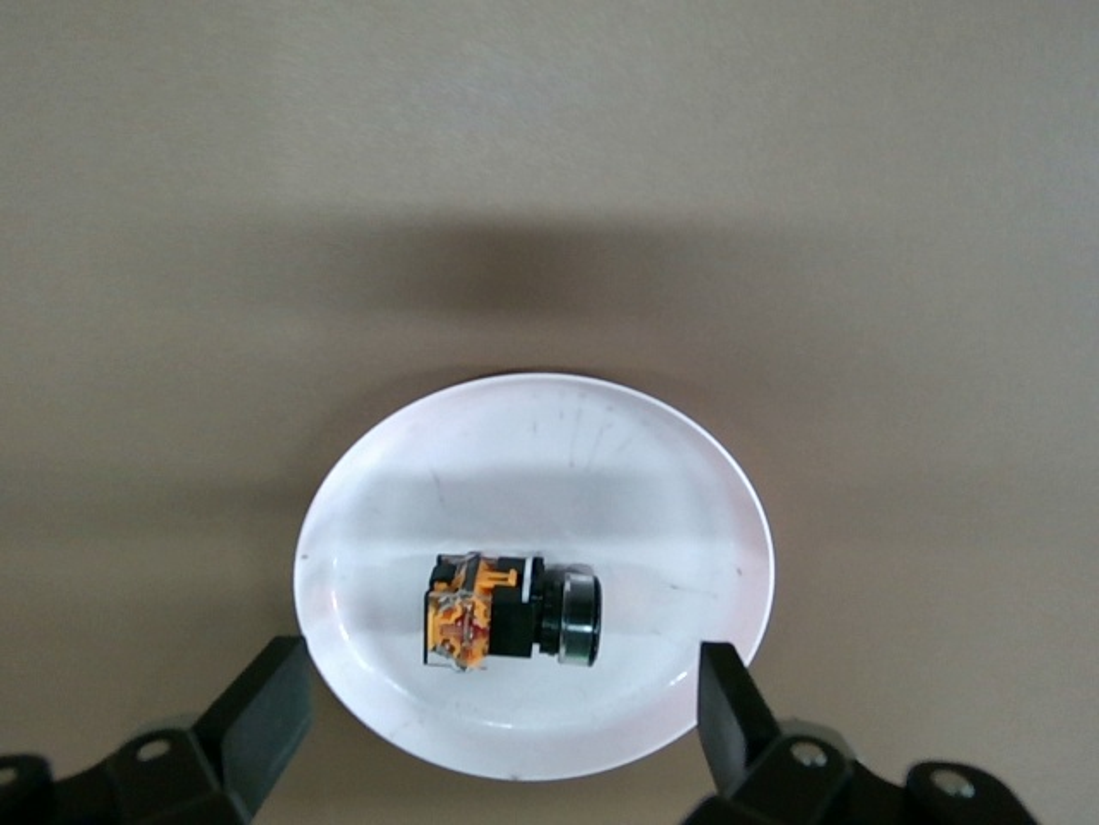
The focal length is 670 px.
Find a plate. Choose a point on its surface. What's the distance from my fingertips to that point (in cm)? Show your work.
Where the fingertips would meet: at (509, 657), depth ≈ 16.4 cm
Plate: at (562, 468), depth ≈ 25.7 cm
Forward = object depth − fingertip depth = 25.7 − 16.4 = 9.3 cm
Right of the fingertips ≈ 1.4 cm
Down from the fingertips ≈ -3.9 cm
Straight-line distance = √(forward² + right² + down²) = √(9.3² + 1.4² + (-3.9)²) = 10.2 cm
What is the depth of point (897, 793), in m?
0.102
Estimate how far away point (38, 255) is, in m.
0.225
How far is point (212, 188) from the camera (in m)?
0.221
